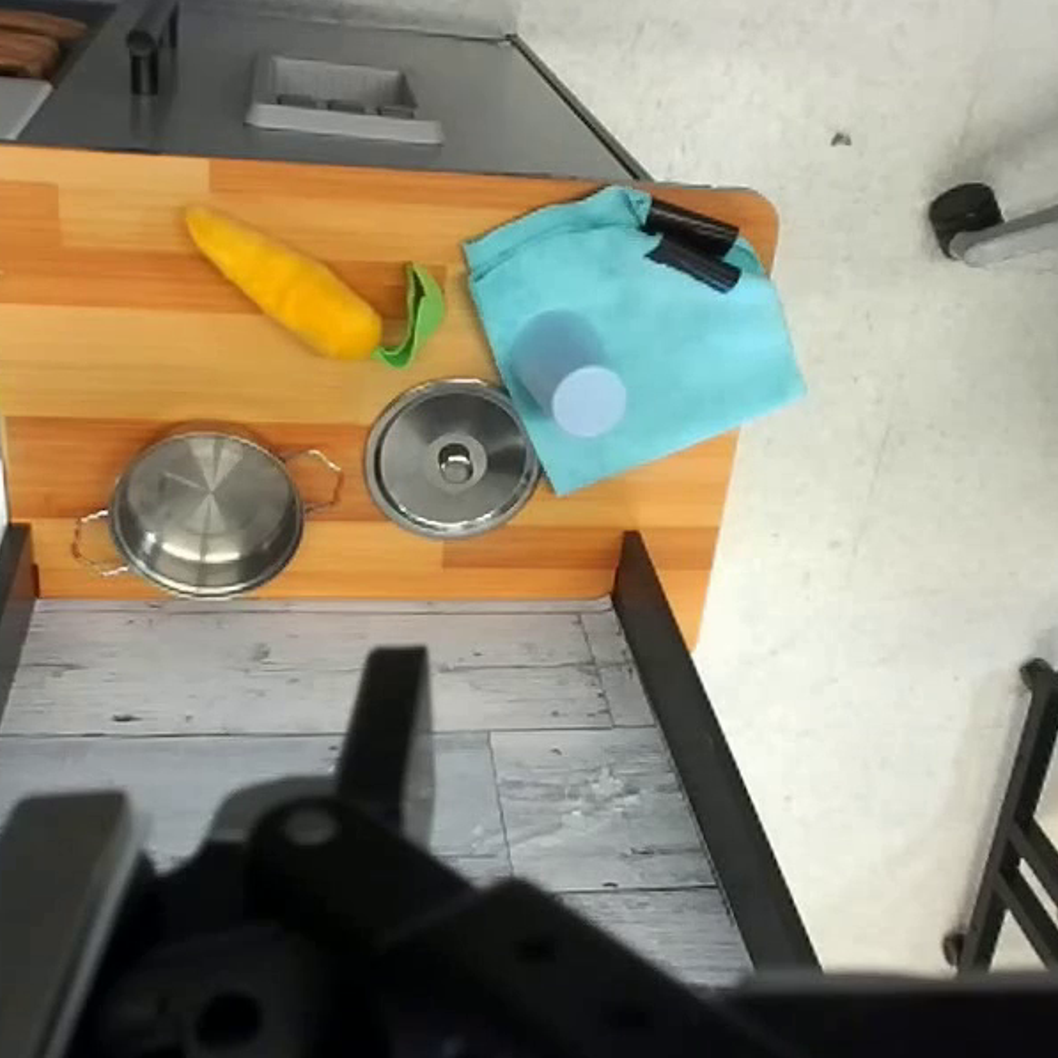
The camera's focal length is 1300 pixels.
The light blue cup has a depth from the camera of 61cm.
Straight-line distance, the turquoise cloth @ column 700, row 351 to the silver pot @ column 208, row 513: 28cm.
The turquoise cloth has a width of 14cm.
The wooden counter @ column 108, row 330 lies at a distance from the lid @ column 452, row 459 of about 19cm.
